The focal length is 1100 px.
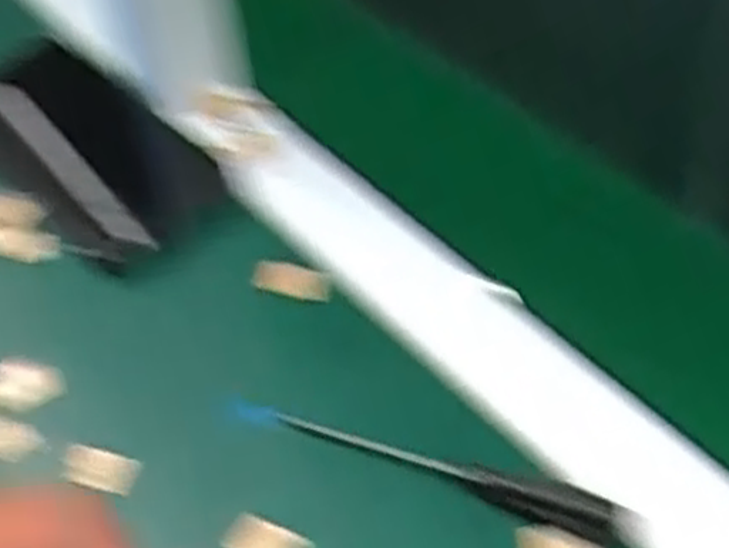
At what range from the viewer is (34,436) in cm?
43.2

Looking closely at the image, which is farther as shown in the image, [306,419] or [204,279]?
[204,279]

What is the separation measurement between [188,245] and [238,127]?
7.9 centimetres

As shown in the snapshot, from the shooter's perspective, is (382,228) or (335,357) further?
(382,228)

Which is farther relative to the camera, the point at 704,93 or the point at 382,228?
the point at 704,93

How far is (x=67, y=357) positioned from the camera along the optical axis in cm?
46.2

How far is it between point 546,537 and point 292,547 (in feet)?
0.287

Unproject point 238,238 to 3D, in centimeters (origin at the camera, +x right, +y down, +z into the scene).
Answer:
(-5.6, -1.6, 49.2)

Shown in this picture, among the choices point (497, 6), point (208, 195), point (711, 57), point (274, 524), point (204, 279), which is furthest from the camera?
point (497, 6)

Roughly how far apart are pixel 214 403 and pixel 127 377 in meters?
0.042

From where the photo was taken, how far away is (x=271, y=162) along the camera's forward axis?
0.517m

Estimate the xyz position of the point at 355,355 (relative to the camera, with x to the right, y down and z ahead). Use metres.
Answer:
(-0.004, 0.032, 0.428)

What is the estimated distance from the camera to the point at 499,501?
0.380 m

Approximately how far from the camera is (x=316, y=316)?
0.452 m

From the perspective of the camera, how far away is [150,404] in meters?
0.436

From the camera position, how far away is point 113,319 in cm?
47.2

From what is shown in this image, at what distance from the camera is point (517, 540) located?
14.72 inches

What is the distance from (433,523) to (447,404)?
4.2 cm

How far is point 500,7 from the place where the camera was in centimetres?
136.9

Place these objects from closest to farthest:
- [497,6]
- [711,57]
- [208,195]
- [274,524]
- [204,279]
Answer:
[274,524] < [204,279] < [208,195] < [711,57] < [497,6]

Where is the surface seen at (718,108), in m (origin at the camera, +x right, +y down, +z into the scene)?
(0.336, -0.157, 1.033)

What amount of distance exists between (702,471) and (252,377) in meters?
0.173

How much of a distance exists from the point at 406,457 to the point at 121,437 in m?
0.111
